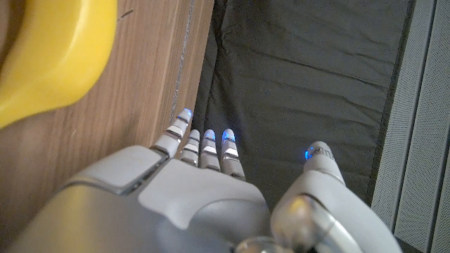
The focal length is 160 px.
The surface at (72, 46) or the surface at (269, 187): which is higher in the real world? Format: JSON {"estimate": "surface at (269, 187)"}
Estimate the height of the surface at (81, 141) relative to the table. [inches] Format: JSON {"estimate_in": 0.0}
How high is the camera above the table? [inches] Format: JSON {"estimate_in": 4.3}
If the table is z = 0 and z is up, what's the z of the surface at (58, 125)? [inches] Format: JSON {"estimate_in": 0.0}
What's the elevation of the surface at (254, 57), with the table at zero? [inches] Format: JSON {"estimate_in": 7.5}
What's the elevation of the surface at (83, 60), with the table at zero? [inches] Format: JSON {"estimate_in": 1.2}
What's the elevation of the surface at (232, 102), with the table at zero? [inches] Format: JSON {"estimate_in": 5.5}
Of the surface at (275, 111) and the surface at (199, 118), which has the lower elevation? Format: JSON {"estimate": "surface at (199, 118)"}
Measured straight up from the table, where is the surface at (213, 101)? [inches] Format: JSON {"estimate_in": 2.5}
